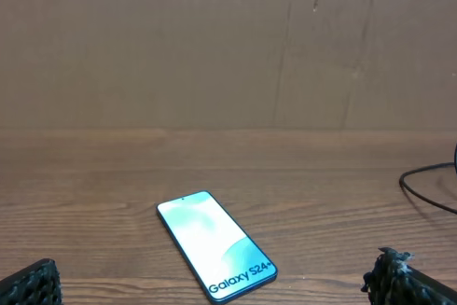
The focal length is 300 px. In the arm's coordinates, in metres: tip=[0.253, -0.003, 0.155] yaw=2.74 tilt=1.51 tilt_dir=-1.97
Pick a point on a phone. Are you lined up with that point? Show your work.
Phone: pixel (215, 247)
Going straight down, the gripper lands: below the image
Offset right in the image ≈ 0.015 m
Offset up in the image ≈ 0.175 m
Image right, in the arm's axes = (cos(yaw), sin(yaw)) = (cos(2.74), sin(2.74)) = (-0.920, 0.391)
Image up, in the arm's axes = (-sin(yaw), cos(yaw)) = (-0.391, -0.920)
Move = offset right · image right + offset up · image up = 0.015 · (-0.920, 0.391) + 0.175 · (-0.391, -0.920) = (-0.082, -0.155) m
Target = tip + move = (0.253, -0.003) + (-0.082, -0.155) = (0.171, -0.158) m
Length of the move = √((-0.082)² + (-0.155)²) = 0.175 m
Lined up (within 0.02 m)? 0.175 ≥ 0.02, so no
